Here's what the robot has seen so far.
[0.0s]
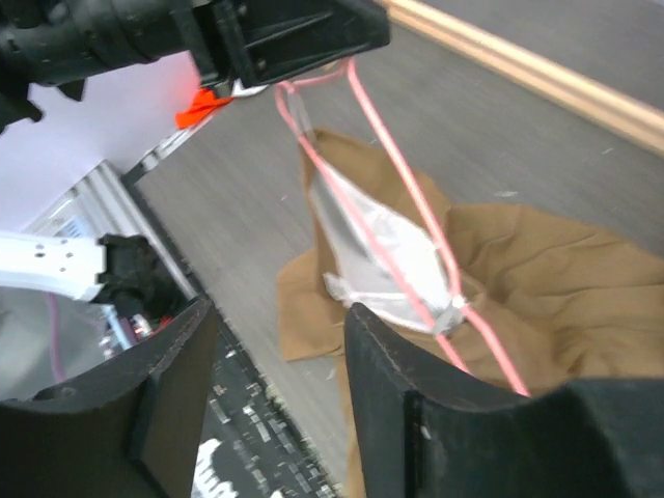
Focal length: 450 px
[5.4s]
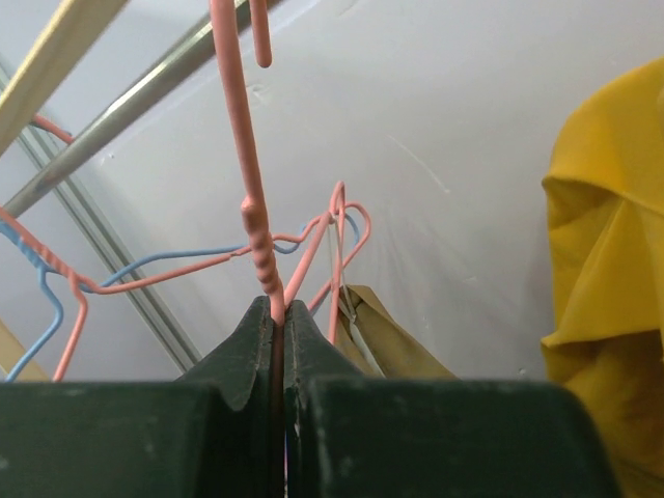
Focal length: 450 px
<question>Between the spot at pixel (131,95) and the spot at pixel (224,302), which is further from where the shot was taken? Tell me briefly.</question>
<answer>The farther one is the spot at pixel (224,302).</answer>
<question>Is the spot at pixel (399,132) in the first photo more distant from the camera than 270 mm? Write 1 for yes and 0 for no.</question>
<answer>1</answer>
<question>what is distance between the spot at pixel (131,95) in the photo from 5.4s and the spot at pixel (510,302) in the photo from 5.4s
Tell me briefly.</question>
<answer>It's about 328 mm.</answer>
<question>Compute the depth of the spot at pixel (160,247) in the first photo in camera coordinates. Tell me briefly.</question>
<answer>Somewhere near 667 mm.</answer>
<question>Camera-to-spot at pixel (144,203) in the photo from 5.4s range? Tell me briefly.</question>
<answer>Approximately 546 mm.</answer>
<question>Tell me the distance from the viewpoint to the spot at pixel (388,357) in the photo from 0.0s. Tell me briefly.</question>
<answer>Close to 95 mm.</answer>
